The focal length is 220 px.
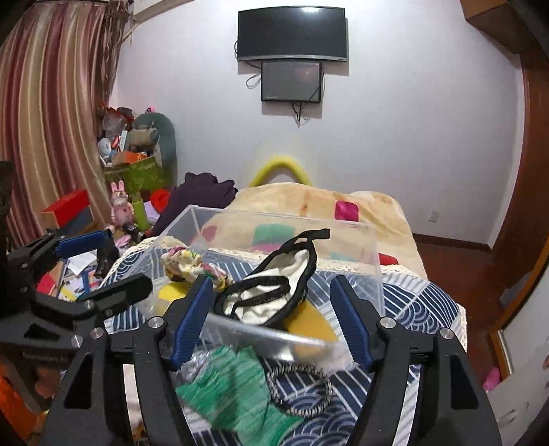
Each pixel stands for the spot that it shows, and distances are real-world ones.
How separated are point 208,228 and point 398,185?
152.6cm

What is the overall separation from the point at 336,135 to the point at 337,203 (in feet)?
2.774

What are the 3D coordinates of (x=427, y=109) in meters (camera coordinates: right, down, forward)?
(1.071, -0.794, 1.084)

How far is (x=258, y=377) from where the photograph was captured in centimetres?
15.0

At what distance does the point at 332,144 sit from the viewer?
139.4cm

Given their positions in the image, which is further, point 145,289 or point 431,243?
point 431,243

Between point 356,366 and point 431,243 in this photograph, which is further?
point 431,243

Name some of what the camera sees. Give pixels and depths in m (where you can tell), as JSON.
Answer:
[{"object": "braided hair band", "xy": [299, 390]}, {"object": "floral scrunchie", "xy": [192, 264], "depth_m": 0.195}, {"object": "yellow sponge", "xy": [311, 323], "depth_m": 0.188}, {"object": "beige blanket", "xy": [311, 208], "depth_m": 0.729}, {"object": "clear plastic box", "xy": [375, 260]}]

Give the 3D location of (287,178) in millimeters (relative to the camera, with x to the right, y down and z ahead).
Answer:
(97, -324, 1577)

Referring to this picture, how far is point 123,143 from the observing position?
1.366 m

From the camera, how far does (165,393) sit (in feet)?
0.136

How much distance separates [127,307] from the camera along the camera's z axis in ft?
0.325

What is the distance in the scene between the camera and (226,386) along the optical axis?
139 mm

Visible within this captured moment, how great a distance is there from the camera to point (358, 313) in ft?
0.272

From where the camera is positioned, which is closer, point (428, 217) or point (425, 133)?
point (425, 133)

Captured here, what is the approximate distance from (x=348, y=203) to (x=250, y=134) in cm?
103.2

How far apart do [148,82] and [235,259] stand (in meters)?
1.948

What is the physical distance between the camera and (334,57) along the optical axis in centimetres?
103.8
